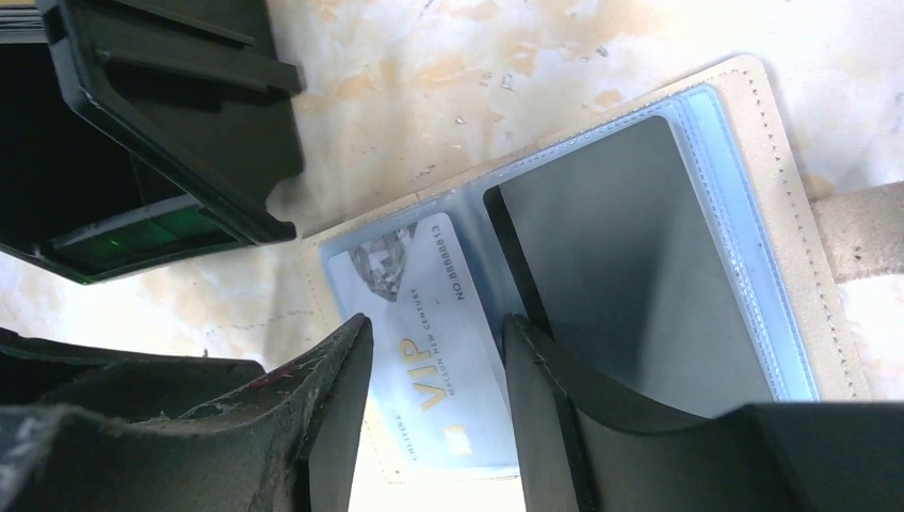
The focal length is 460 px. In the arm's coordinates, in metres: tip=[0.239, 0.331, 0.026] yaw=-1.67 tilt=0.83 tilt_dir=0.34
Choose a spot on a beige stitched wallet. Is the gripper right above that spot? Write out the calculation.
Beige stitched wallet: at (736, 79)
Going straight down, the gripper lands at: (443, 320)
Gap right in the image ≈ 0.079 m
Gap up in the image ≈ 0.071 m
Image right, in the arm's axes = (cos(yaw), sin(yaw)) = (cos(-1.67), sin(-1.67)) = (-0.099, -0.995)
Image up, in the arm's axes = (-sin(yaw), cos(yaw)) = (0.995, -0.099)
Move = gap right × image right + gap up × image up = 0.079 × (-0.099, -0.995) + 0.071 × (0.995, -0.099) = (0.063, -0.086) m
Goal = tip + move = (0.239, 0.331) + (0.063, -0.086) = (0.302, 0.245) m
Distance to move = √(0.063² + (-0.086)²) = 0.107 m
Lined up (within 0.02 m)? 0.107 ≥ 0.02, so no
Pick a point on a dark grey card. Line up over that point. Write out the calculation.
Dark grey card: at (597, 218)
Going straight down, the gripper lands at: (443, 320)
Gap right in the image ≈ 0.047 m
Gap up in the image ≈ 0.035 m
Image right, in the arm's axes = (cos(yaw), sin(yaw)) = (cos(-1.67), sin(-1.67)) = (-0.099, -0.995)
Image up, in the arm's axes = (-sin(yaw), cos(yaw)) = (0.995, -0.099)
Move = gap right × image right + gap up × image up = 0.047 × (-0.099, -0.995) + 0.035 × (0.995, -0.099) = (0.030, -0.050) m
Goal = tip + move = (0.239, 0.331) + (0.030, -0.050) = (0.269, 0.281) m
Distance to move = √(0.030² + (-0.050)²) = 0.058 m
Lined up before the move (within 0.02 m)? 0.058 ≥ 0.02, so no
